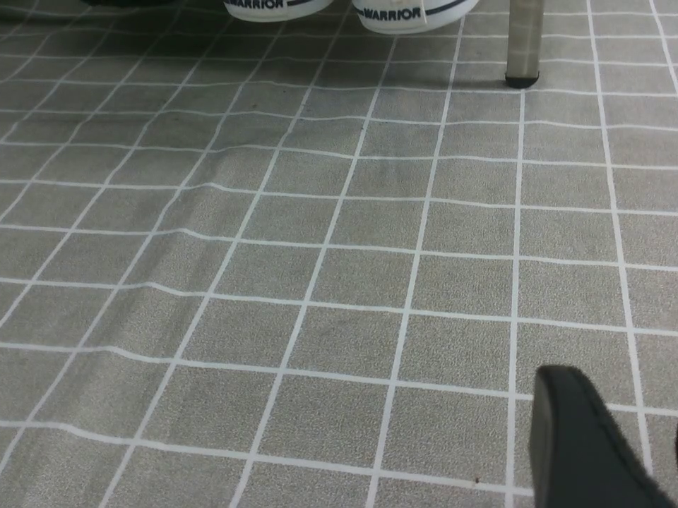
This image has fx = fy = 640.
How much distance separates the camera from the spot at (585, 289)? A rough figure will do.
=> Roughly 29 cm from the viewpoint.
How much distance separates the camera from the spot at (66, 437)? A rough figure will do.
=> Roughly 27 cm from the viewpoint.
How much distance separates the camera from the spot at (539, 178)? A rough figure will do.
=> Roughly 35 cm from the viewpoint.
How much distance separates the camera from the spot at (256, 116)? A rough figure will do.
=> Roughly 43 cm from the viewpoint.
How much distance separates the camera from the spot at (489, 355)? A rough figure will do.
=> Roughly 27 cm from the viewpoint.
How much distance separates the camera from the spot at (378, 420)? A rough figure will do.
=> Roughly 25 cm from the viewpoint.
